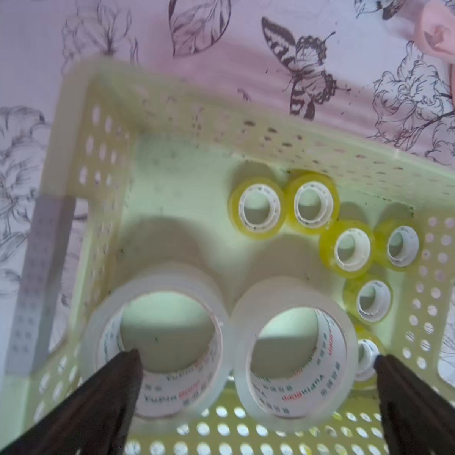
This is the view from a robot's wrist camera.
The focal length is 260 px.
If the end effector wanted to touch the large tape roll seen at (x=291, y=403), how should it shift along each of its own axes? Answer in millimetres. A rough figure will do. 26 mm to the right, 120 mm down, 56 mm forward
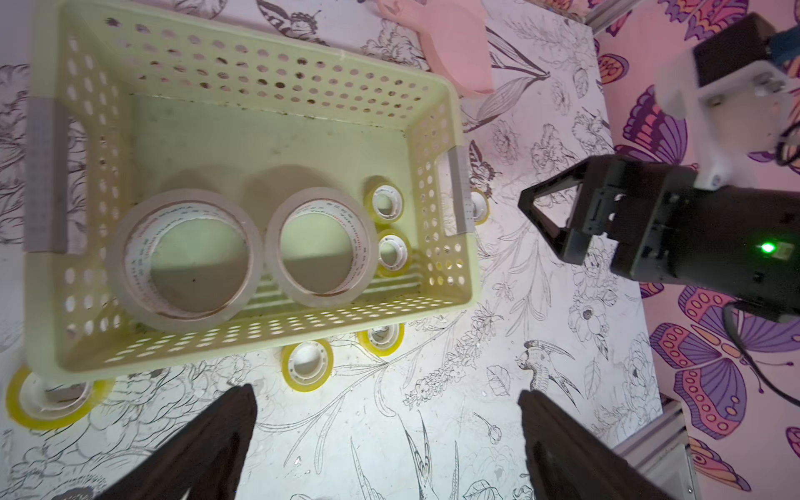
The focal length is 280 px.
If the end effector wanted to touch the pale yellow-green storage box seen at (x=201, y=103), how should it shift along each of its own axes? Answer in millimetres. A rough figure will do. 172 mm to the left, 81 mm up, 224 mm forward
